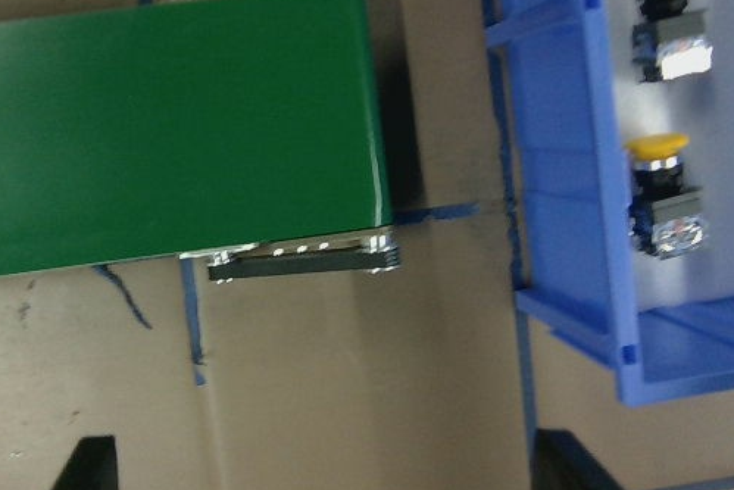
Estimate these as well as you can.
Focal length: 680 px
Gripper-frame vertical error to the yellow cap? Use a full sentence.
The end-effector-frame vertical offset from the gripper line to the yellow cap comes out to 2.4 in up.
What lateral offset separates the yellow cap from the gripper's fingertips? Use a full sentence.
Laterally, the yellow cap lies away from the gripper tips by 9.0 in right.
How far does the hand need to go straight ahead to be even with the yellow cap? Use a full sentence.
Moving straight along its axis, the tool tip reaches the level of the yellow cap after 11.3 in.
